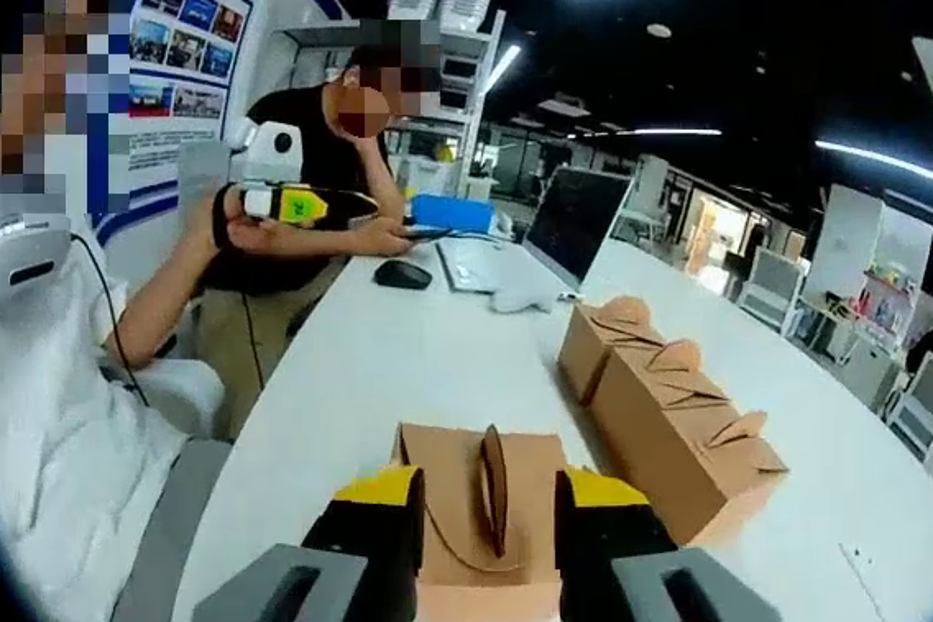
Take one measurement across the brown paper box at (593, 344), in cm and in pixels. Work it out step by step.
True size ≈ 11.3 cm
Edges: (562, 368), (637, 312)
Apparent size = √((637 - 562)² + (368 - 312)²) = 94 px
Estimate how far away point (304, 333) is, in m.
0.386
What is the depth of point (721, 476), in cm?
17.3
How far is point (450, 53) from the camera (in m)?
1.951
